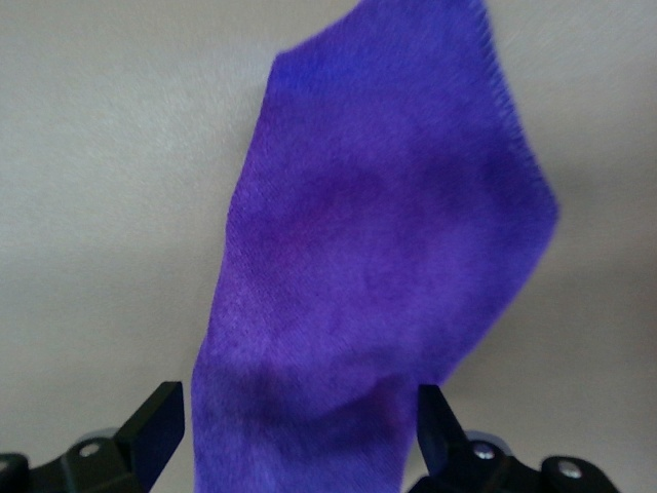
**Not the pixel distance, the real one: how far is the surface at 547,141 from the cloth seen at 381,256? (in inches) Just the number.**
3.0

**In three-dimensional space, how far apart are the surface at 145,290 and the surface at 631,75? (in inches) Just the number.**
8.3

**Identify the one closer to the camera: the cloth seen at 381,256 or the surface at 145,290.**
cloth seen at 381,256

